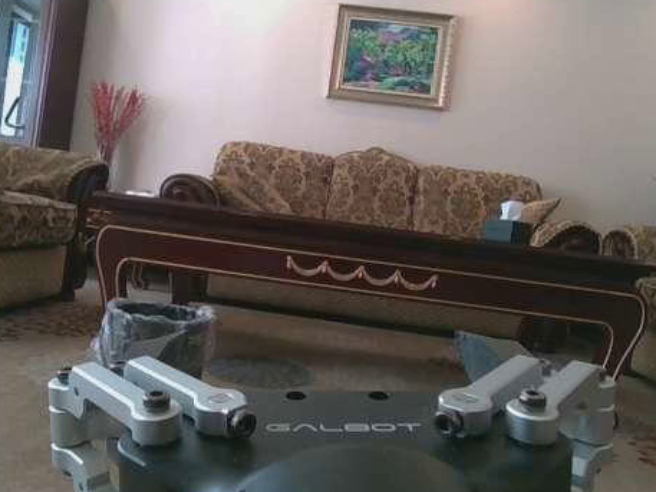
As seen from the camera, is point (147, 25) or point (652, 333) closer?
point (652, 333)

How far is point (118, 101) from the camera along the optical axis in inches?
144.66

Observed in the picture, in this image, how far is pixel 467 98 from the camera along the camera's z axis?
3.688 m

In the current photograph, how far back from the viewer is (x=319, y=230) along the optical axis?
1656 millimetres

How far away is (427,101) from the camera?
12.097 ft

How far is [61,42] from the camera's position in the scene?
3.452 m

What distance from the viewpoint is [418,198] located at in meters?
3.424

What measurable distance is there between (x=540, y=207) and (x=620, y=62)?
1436mm

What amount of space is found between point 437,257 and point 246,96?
2482 millimetres

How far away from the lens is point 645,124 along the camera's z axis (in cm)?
365.3

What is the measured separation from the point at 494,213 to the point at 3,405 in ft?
8.739

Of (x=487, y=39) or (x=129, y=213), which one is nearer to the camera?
(x=129, y=213)

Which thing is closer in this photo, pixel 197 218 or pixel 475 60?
pixel 197 218

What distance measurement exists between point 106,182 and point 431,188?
6.122ft

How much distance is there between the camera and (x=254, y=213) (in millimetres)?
1625

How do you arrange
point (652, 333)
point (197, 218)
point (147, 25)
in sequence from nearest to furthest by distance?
point (197, 218) → point (652, 333) → point (147, 25)

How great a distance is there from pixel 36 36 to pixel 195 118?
1115 millimetres

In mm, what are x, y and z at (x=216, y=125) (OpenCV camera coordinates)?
(-765, -824, 3748)

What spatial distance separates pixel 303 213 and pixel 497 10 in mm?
1897

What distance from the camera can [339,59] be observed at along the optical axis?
12.126 ft

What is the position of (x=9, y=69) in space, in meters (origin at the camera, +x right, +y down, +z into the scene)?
(-2.066, -1.144, 3.441)

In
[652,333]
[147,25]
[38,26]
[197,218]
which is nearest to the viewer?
[197,218]

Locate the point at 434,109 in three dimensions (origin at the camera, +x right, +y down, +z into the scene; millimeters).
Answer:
(696, -903, 3695)
